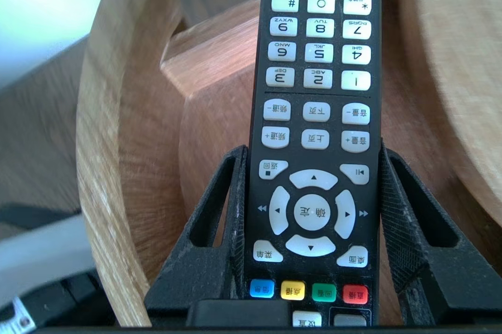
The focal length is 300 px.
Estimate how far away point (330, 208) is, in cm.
9.4
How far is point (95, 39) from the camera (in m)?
0.17
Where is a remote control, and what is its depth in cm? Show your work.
Pixel: (313, 217)
Endpoints: (247, 162), (377, 163)
Size in pixels = sqrt((377 - 247)^2 + (163 - 162)^2) = 130 px
Real size: about 4.1 cm
Distance = focal length * real size / size in pixels = 300 * 4.1 / 130 = 9.5 cm
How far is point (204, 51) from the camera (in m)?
0.21
